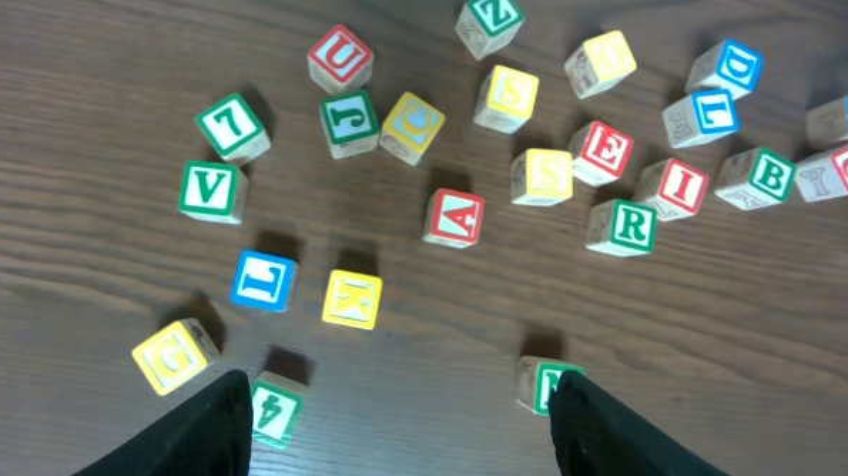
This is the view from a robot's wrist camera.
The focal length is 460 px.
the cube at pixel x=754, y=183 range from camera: 30.7cm
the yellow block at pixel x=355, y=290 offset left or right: left 2.4cm
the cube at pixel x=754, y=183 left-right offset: right 23.9cm
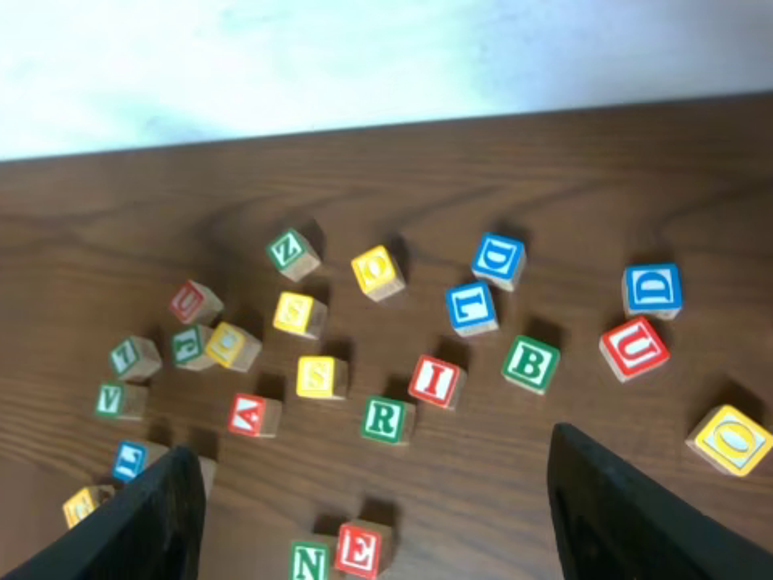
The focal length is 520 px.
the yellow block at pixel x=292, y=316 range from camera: 42.5cm
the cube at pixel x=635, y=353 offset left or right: right 17.2cm
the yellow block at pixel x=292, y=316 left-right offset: left 5.7cm
